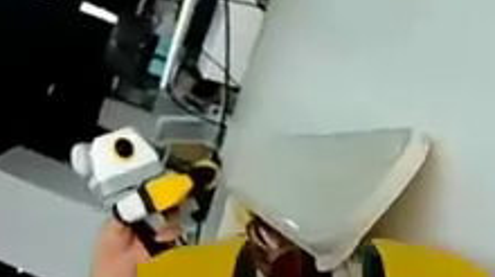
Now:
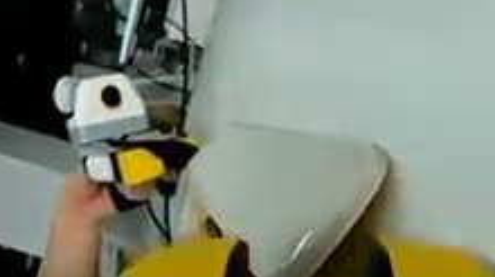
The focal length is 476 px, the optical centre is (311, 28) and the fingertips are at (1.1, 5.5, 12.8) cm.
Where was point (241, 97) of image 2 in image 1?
[282, 111]
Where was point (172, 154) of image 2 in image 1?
[201, 176]
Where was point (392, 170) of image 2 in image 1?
[431, 158]
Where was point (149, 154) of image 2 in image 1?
[180, 176]
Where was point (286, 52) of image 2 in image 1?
[331, 65]
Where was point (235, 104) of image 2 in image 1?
[276, 117]
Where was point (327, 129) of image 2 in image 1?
[365, 131]
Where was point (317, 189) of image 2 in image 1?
[354, 178]
